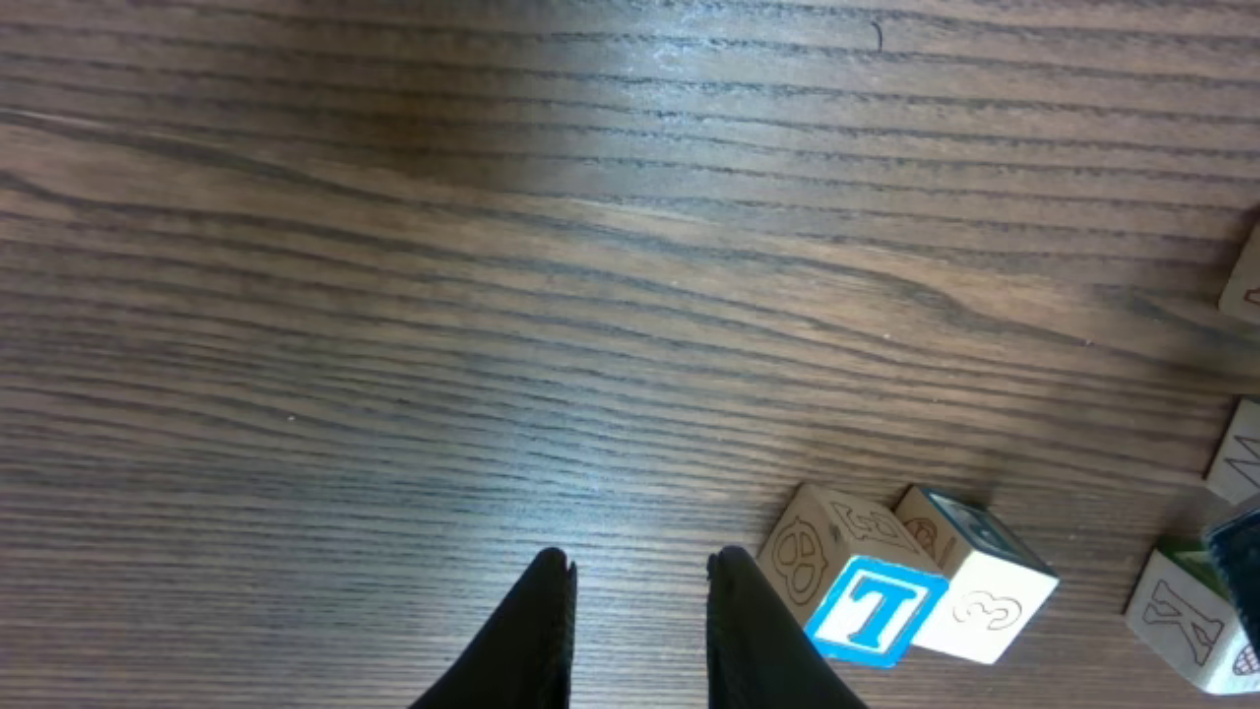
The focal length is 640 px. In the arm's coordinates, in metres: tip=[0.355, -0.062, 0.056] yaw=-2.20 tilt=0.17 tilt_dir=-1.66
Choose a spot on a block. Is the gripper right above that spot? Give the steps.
Block: pixel (855, 578)
Going straight down, the gripper lands at: (591, 400)
Gap right in the image: about 0.058 m
Gap up in the image: about -0.034 m
Image right, in the arm's axes = (cos(yaw), sin(yaw)) = (cos(-2.20), sin(-2.20)) = (-0.589, -0.808)
Image up, in the arm's axes = (-sin(yaw), cos(yaw)) = (0.808, -0.589)
Move = gap right * image right + gap up * image up = 0.058 * (-0.589, -0.808) + (-0.034) * (0.808, -0.589) = (-0.062, -0.027) m
Goal = tip + move = (0.355, -0.062) + (-0.062, -0.027) = (0.293, -0.089) m
Distance to move = sqrt((-0.062)^2 + (-0.027)^2) = 0.068 m
Lined up (within 0.02 m)? 0.068 >= 0.02, so no
